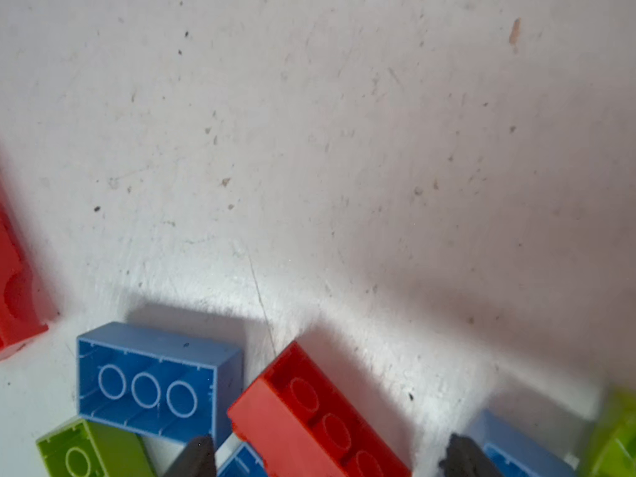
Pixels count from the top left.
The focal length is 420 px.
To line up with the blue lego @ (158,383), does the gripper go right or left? left
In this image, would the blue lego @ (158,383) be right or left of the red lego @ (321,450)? left
